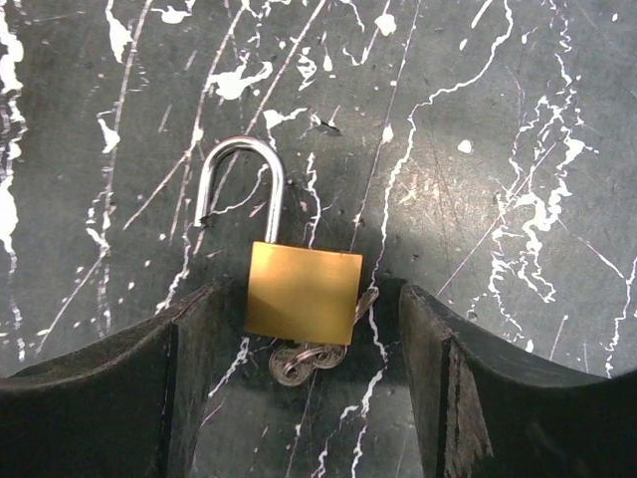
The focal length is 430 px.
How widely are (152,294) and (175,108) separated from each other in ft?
0.218

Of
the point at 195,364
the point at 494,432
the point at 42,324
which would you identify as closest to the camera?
the point at 494,432

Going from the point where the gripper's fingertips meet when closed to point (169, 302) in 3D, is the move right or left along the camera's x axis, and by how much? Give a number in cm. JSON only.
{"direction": "left", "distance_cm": 5.1}

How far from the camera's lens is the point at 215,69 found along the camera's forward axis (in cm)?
14.8

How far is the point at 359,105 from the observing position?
0.480ft

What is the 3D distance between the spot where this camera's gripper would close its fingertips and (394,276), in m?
0.031

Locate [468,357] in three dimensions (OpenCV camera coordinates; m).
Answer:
(0.029, 0.023, 0.082)

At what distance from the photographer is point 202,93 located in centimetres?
14.9

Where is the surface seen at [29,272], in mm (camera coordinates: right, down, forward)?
(-106, 12, 160)

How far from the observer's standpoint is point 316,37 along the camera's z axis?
0.475ft

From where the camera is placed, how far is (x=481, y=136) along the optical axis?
14.5 cm

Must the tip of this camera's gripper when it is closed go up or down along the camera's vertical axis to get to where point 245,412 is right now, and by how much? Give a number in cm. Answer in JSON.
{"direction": "down", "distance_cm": 4.6}

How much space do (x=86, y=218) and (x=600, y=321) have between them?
18.8 cm

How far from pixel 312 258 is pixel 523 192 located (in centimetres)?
7.6

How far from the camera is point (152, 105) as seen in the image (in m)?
0.151

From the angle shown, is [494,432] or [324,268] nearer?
[494,432]

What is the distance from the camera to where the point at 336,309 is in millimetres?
143

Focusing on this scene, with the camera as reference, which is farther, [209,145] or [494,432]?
[209,145]

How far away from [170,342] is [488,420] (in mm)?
70

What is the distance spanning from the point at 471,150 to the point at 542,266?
4.8 centimetres

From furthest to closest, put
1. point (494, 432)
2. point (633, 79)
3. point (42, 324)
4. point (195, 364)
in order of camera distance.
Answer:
point (42, 324)
point (633, 79)
point (195, 364)
point (494, 432)

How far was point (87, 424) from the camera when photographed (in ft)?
0.218

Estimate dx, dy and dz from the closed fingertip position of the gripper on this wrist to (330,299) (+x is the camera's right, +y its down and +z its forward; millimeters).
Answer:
(7, 1, -7)

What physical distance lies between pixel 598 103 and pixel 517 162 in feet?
0.109

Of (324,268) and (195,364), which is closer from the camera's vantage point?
(195,364)

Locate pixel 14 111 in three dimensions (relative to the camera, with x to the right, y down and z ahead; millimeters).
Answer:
(-107, -45, 154)

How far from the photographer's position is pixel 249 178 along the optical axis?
151mm
